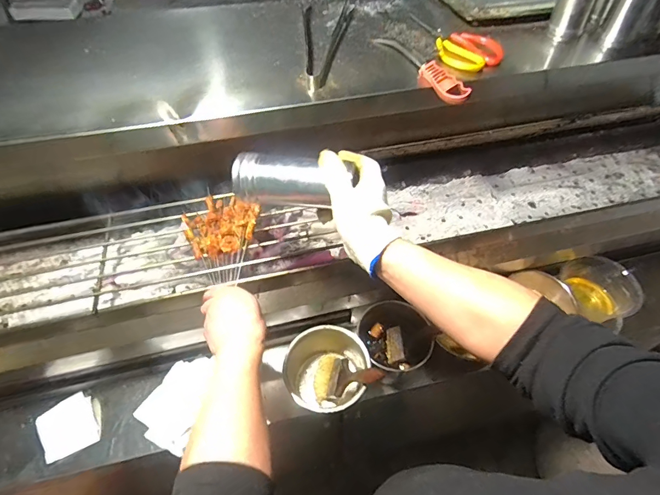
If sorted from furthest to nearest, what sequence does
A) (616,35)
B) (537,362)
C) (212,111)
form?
(616,35) → (212,111) → (537,362)

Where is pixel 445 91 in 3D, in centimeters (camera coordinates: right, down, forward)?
(17.7, -23.9, 58.6)

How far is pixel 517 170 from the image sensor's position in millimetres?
885

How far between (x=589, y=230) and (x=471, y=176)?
0.856ft

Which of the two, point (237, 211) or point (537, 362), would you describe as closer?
point (537, 362)

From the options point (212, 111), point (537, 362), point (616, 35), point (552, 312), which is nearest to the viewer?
point (537, 362)

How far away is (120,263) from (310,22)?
58.3cm

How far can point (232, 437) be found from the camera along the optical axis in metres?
0.373

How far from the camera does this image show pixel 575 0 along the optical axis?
65.0 cm

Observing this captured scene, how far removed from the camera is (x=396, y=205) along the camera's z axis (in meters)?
0.782

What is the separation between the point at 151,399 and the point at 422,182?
692mm

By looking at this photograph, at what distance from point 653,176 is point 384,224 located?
2.715ft

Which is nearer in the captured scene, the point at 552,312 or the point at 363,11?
the point at 552,312

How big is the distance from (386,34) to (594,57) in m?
0.387

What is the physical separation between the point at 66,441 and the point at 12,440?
95mm

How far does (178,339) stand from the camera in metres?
0.750

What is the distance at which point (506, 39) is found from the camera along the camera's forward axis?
2.552 ft

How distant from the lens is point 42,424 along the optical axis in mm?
666

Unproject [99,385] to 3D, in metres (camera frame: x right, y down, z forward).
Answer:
(-0.419, 0.253, 0.706)

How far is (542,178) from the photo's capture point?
2.883 feet

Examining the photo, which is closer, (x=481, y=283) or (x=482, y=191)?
(x=481, y=283)

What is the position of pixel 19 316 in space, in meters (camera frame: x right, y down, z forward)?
(-0.529, 0.119, 0.669)

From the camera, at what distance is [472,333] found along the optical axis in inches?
16.02
